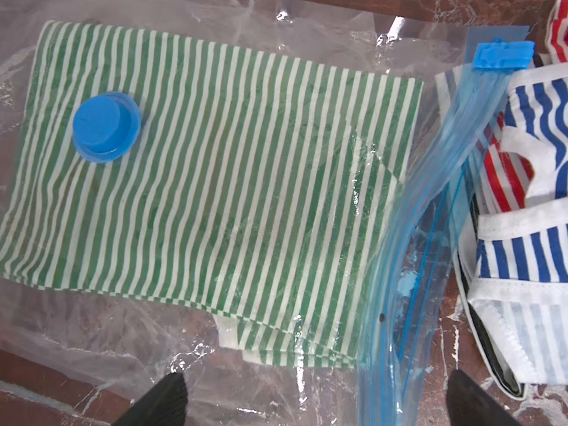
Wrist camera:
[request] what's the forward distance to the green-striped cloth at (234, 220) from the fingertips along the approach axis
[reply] About 131 mm along the axis.
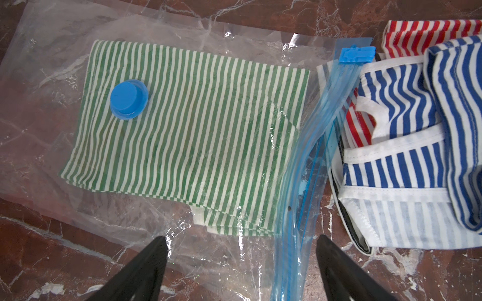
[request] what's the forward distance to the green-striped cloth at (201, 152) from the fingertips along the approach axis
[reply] About 130 mm along the axis.
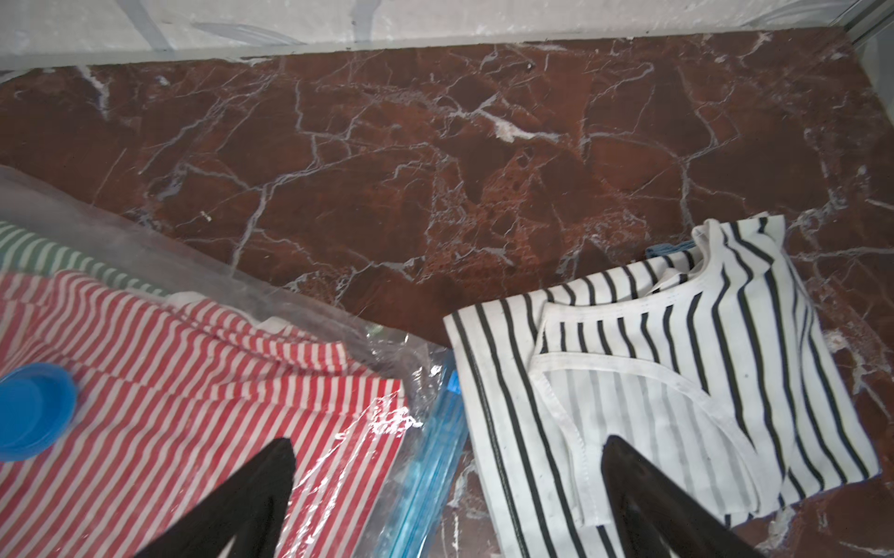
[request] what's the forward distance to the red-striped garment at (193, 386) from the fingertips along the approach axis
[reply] About 95 mm along the axis.
